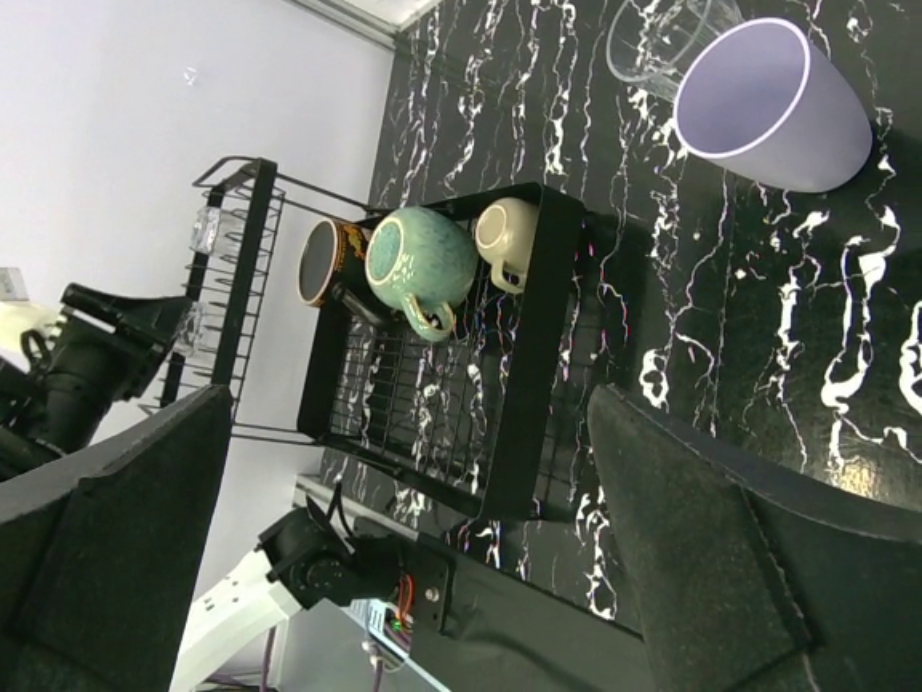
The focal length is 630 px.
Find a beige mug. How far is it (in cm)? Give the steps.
Pixel: (503, 234)
Edges: (495, 283), (511, 197)
Size in pixels = sqrt((511 - 495)^2 + (283 - 197)^2) = 87 px
Physical size: about 7.6 cm
Depth = focal length * physical size / size in pixels = 630 * 7.6 / 87 = 55.0 cm
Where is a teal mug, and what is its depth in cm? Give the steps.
Pixel: (421, 258)
Edges: (378, 225), (461, 300)
Size in pixels = sqrt((461 - 378)^2 + (300 - 225)^2) = 112 px
Physical size: about 11.5 cm
Depth = focal length * physical size / size in pixels = 630 * 11.5 / 112 = 64.7 cm
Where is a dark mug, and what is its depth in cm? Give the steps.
Pixel: (333, 274)
Edges: (342, 304), (365, 231)
Size in pixels = sqrt((365 - 342)^2 + (304 - 231)^2) = 77 px
Physical size: about 8.7 cm
Depth = focal length * physical size / size in pixels = 630 * 8.7 / 77 = 71.2 cm
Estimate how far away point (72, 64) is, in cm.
79.8
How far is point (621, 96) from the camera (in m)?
0.559
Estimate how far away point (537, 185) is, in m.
0.524
